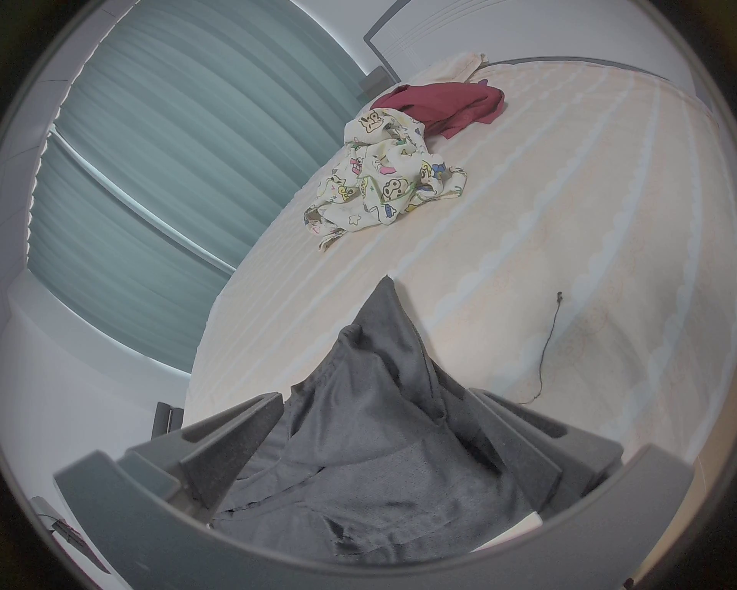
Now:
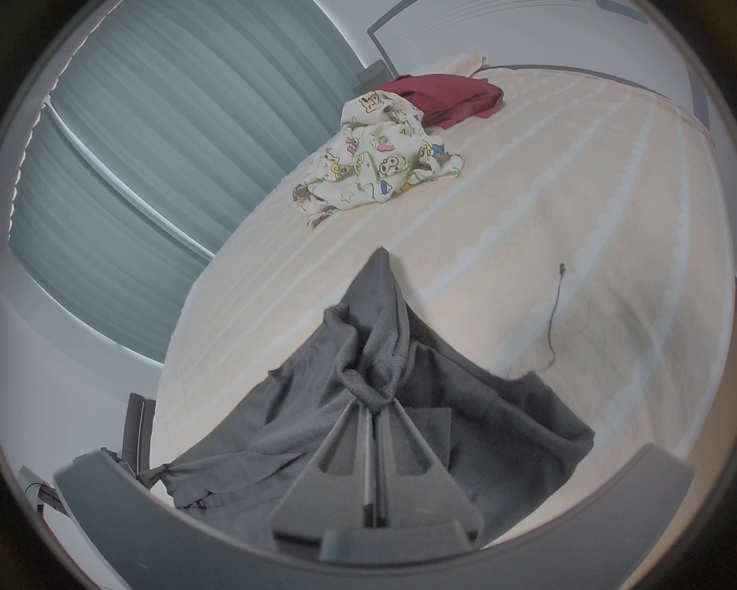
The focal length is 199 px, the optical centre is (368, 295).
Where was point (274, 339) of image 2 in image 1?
[294, 359]
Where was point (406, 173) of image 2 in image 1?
[409, 195]
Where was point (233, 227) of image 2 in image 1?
[251, 242]
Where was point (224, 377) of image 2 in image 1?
[250, 392]
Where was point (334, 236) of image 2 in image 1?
[345, 259]
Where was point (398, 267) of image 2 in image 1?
[403, 294]
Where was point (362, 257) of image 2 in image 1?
[370, 283]
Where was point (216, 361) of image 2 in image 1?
[242, 376]
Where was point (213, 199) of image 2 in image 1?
[230, 216]
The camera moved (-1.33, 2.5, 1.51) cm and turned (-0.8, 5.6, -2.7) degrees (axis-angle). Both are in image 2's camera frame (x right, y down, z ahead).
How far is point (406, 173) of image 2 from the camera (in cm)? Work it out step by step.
Match in image 1: (409, 195)
Lens distortion: too large to triangulate
Estimated depth ≈ 23.1 cm
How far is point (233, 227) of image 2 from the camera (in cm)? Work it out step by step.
Match in image 1: (251, 242)
Lens distortion: too large to triangulate
Estimated depth ≈ 127.2 cm
